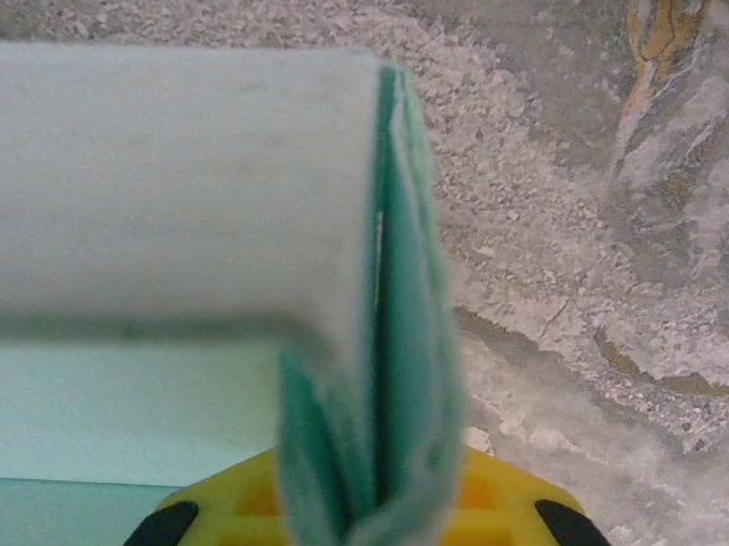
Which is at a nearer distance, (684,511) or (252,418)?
(252,418)

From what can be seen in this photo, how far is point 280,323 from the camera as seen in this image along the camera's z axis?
0.260 ft

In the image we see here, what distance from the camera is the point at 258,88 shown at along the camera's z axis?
0.281ft

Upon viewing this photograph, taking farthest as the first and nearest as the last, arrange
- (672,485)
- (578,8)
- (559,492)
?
(672,485)
(578,8)
(559,492)

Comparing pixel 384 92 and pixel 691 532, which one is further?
pixel 691 532

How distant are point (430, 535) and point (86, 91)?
0.291ft

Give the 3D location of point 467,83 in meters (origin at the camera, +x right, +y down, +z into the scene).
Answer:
(0.020, -0.037, 0.094)

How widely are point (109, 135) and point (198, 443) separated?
0.066m

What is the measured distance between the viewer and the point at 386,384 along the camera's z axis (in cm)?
9.4

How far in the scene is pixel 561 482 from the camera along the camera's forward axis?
0.122 meters

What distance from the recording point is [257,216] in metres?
0.081

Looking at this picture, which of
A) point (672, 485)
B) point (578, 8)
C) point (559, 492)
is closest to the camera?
point (559, 492)

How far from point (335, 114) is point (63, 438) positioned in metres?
0.089

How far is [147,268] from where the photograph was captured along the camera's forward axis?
78 millimetres

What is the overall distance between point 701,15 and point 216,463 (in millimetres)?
135

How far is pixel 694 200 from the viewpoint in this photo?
0.102 meters

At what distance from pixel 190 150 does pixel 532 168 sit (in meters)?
0.066

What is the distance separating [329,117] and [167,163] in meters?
0.029

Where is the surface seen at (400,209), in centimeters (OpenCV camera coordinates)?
(0.7, -1.2, 9.4)

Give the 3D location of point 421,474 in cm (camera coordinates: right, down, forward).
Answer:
(0.9, 3.0, 7.3)

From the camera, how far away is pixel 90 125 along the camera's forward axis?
8.1 cm

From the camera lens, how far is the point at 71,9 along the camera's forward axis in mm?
89

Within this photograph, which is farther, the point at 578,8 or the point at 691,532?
the point at 691,532
